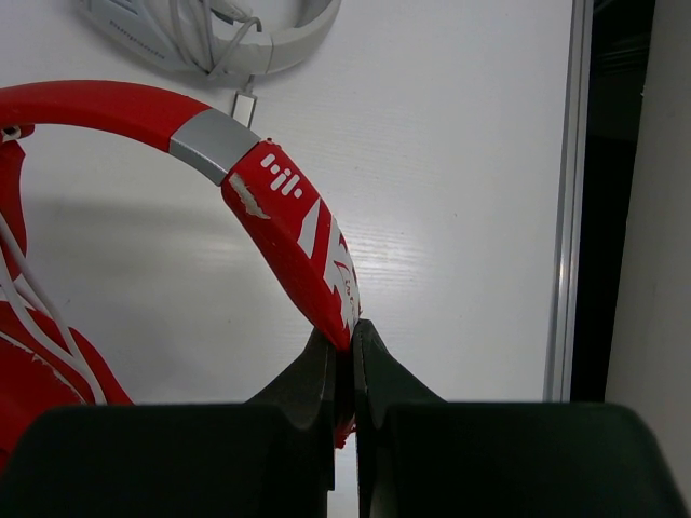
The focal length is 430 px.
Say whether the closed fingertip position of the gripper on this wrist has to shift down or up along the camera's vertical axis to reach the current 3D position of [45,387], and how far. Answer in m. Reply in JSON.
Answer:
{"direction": "down", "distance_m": 0.025}

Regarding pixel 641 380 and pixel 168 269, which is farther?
pixel 641 380

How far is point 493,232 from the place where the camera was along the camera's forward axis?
0.416 metres

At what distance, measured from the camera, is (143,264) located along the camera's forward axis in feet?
1.110

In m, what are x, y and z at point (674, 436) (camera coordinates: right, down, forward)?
(0.332, 0.178, 0.435)

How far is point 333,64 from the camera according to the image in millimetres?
376

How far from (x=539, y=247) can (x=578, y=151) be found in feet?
0.371

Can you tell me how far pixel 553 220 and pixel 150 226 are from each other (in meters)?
0.380

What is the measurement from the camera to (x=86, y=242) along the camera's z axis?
1.077ft

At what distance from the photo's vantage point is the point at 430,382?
1.313 ft

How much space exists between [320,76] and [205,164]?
315 mm

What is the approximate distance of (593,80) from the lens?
485 millimetres

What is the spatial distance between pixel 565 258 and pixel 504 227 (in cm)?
8.1

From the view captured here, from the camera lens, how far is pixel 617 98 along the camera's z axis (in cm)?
50.6

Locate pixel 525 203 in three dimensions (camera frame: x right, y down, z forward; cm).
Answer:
(17.3, -6.1, 42.5)

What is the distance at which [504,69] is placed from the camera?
41.9 centimetres

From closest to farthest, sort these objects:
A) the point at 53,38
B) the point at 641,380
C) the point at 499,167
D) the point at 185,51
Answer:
the point at 185,51 → the point at 53,38 → the point at 499,167 → the point at 641,380

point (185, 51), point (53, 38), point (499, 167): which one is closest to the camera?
point (185, 51)

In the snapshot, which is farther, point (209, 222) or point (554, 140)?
point (554, 140)

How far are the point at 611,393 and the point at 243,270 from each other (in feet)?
1.461

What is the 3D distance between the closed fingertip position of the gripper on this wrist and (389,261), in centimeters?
24.5

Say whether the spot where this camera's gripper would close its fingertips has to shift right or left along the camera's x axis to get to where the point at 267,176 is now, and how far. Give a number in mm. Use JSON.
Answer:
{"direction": "left", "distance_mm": 17}

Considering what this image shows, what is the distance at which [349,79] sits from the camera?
380 mm

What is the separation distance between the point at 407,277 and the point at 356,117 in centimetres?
15.3

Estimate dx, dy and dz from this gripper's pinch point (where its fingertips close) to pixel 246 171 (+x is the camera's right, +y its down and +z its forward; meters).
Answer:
(-0.021, -0.043, -0.054)

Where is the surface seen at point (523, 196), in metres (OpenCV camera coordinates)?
(0.170, -0.068, 0.424)

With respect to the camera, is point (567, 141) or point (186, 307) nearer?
point (186, 307)
